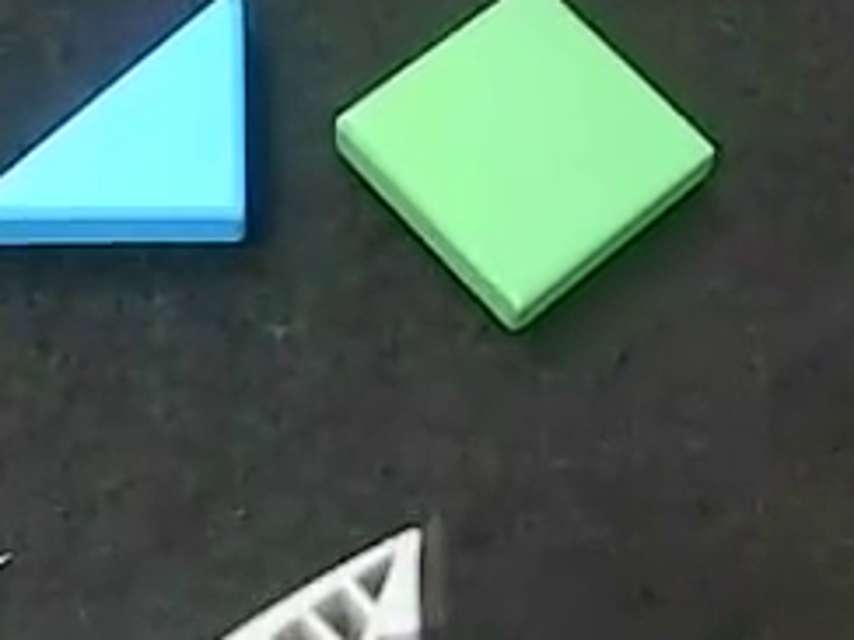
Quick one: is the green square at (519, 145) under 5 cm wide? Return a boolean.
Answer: True
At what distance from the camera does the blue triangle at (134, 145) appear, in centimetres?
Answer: About 19.5 cm
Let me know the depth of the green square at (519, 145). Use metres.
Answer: About 0.199 m
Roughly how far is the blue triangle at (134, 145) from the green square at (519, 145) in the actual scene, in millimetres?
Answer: About 47 mm
